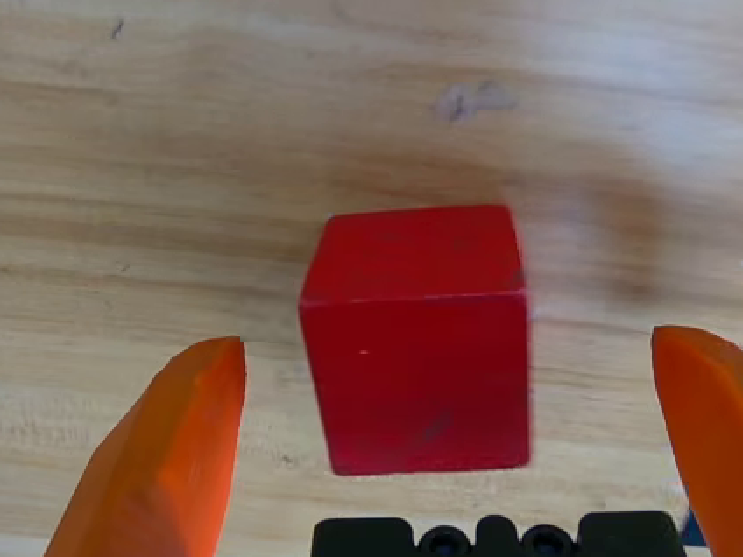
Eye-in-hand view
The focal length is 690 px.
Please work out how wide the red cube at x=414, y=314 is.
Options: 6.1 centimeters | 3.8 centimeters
3.8 centimeters
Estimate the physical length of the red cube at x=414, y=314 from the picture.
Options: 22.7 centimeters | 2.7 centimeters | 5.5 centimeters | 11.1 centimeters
5.5 centimeters
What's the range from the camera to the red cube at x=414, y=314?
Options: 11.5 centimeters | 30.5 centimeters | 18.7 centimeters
11.5 centimeters
